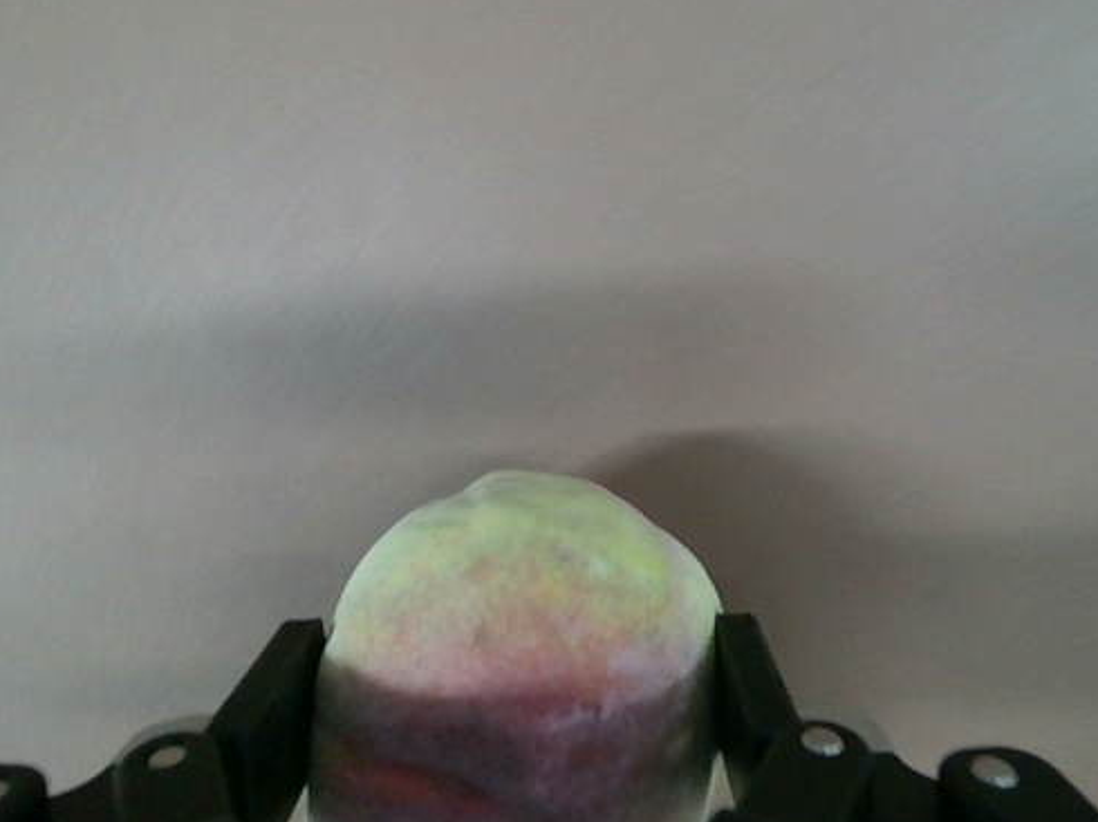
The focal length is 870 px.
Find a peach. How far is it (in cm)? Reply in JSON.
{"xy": [514, 677], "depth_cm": 12.2}
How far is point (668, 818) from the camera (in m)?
0.12
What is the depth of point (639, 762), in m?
0.12
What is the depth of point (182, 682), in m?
0.24
